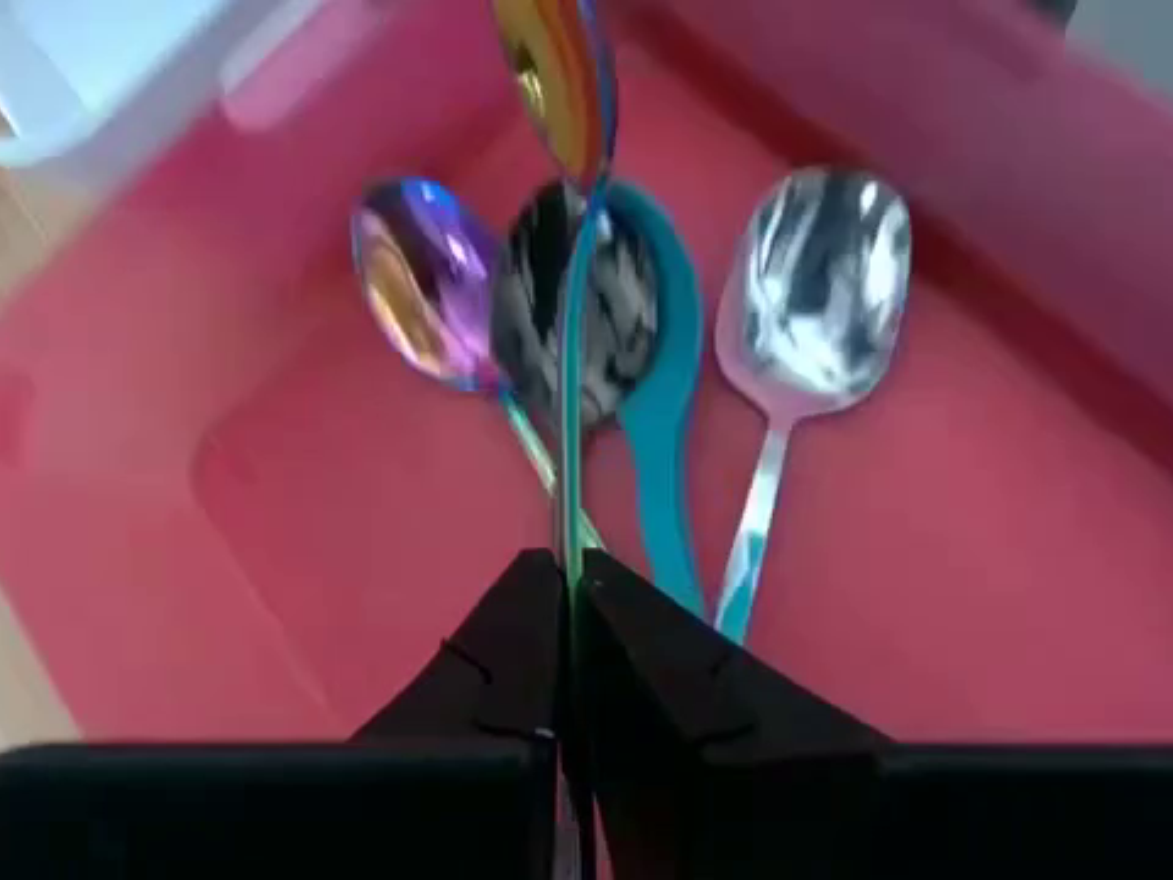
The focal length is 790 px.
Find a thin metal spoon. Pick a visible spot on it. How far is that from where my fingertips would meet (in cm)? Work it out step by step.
Where the fingertips would meet: pixel (558, 580), depth ~ 10.9 cm
Thin metal spoon: pixel (807, 326), depth ~ 15.9 cm
Ahead = object depth - fingertip depth = 15.9 - 10.9 = 5.0 cm
Right of the fingertips ~ 5.5 cm
Down from the fingertips ~ -4.3 cm
Straight-line distance = sqrt(ahead**2 + right**2 + down**2) = sqrt(5.0**2 + 5.5**2 + (-4.3)**2) = 8.6 cm
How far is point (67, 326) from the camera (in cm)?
16.3
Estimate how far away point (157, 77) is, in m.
0.139
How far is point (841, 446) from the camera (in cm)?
16.7
